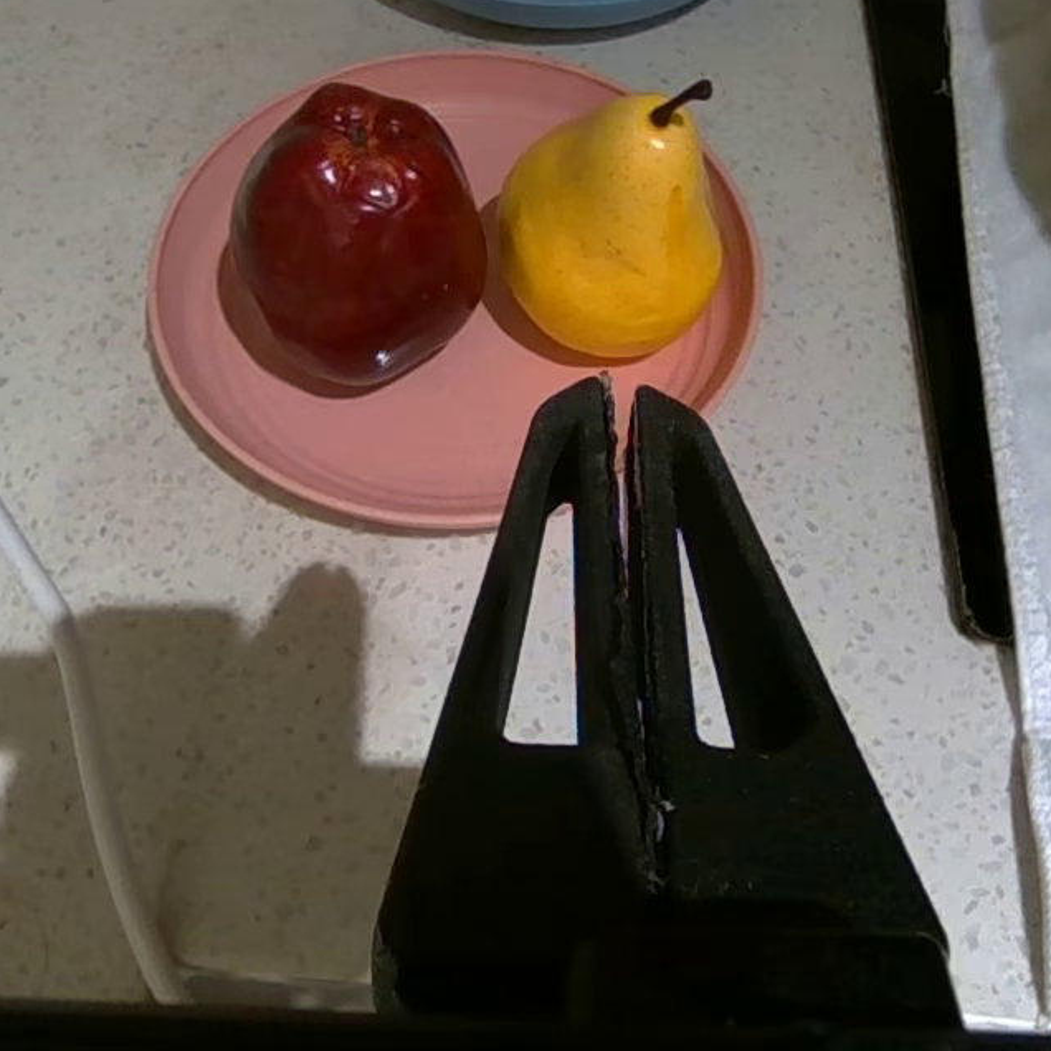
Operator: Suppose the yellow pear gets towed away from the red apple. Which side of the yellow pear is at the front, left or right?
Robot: right
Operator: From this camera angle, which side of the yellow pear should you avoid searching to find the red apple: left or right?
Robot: right
